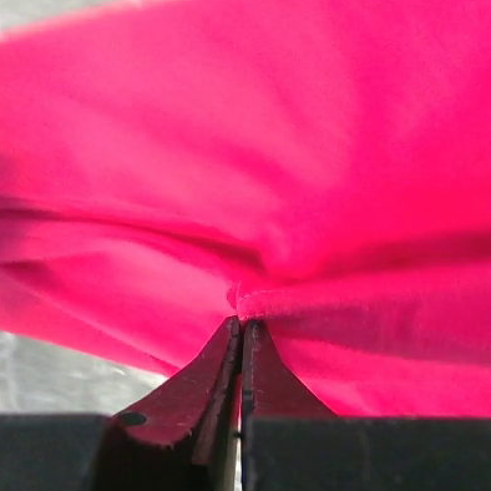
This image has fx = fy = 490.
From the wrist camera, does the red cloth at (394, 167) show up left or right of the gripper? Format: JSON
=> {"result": "right"}
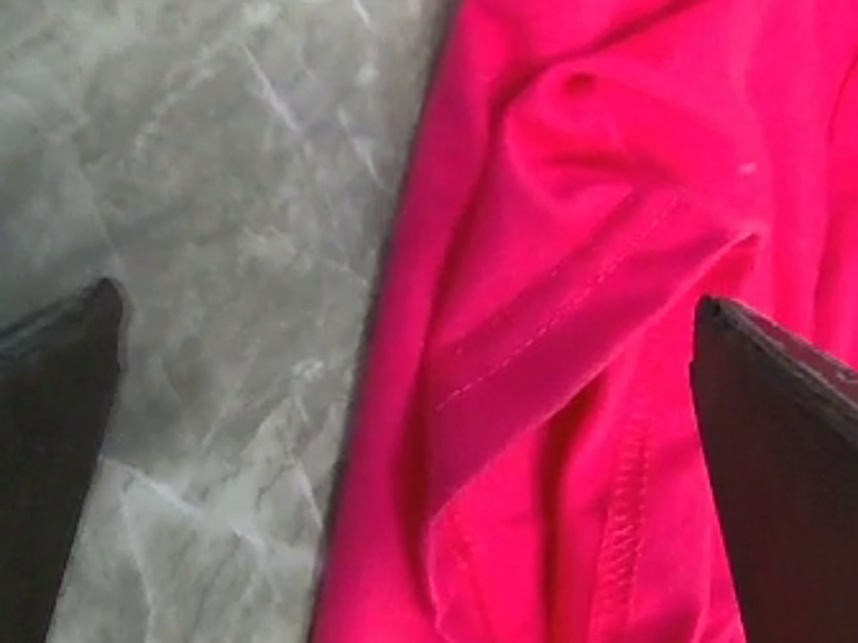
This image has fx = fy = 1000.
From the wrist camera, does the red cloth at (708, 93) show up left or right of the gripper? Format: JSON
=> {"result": "right"}
